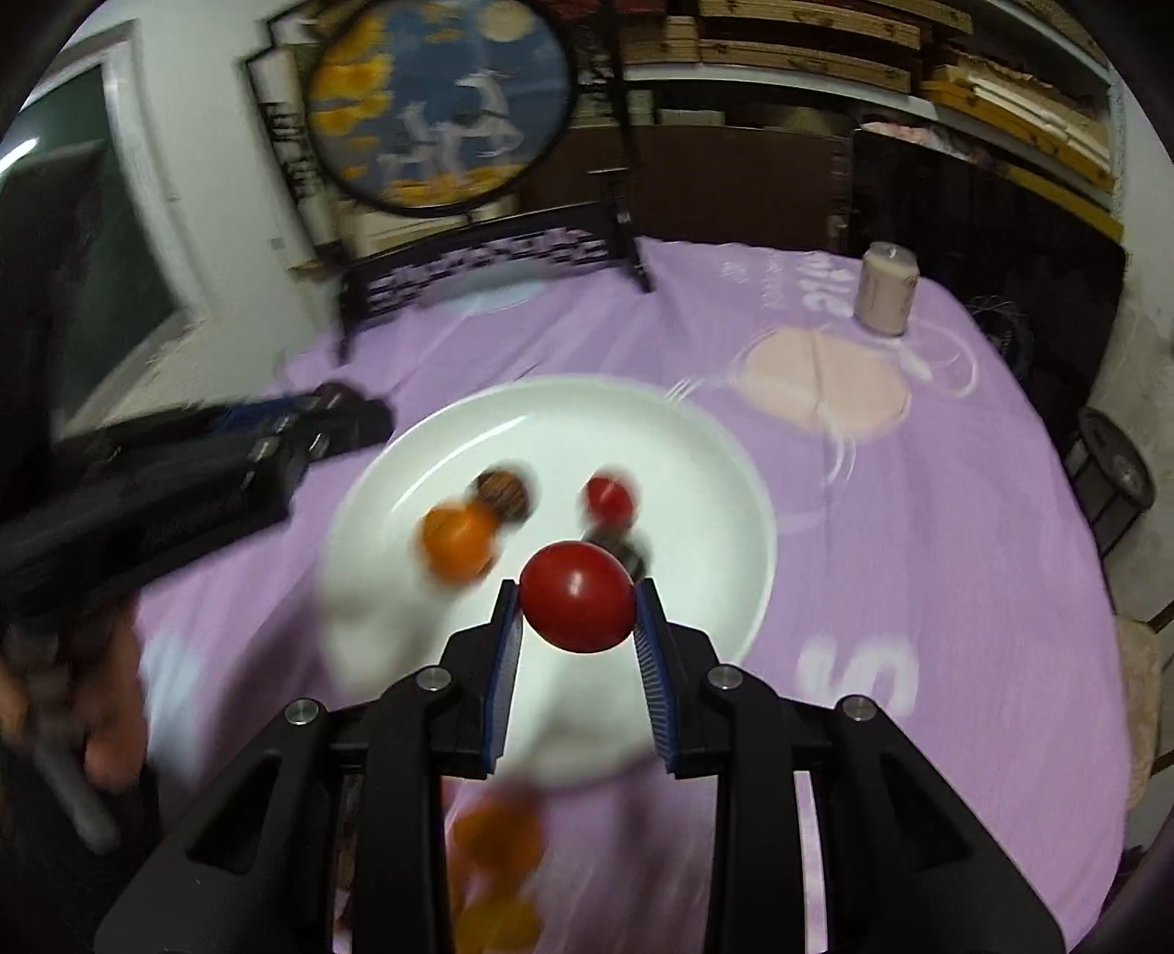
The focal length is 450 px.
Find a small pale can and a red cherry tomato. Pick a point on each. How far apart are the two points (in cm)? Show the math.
Small pale can: pixel (890, 273), depth ≈ 33.0 cm
Red cherry tomato: pixel (577, 594), depth ≈ 10.9 cm
Gap in the image plane ≈ 38.1 cm
Depth gap = 33.0 − 10.9 = 22.1 cm
Total distance = √(gap in the image plane² + depth gap²) = √(38.1² + 22.1²) = 44.0 cm
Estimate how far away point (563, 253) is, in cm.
50.9
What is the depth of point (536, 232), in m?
0.479
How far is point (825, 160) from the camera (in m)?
0.753
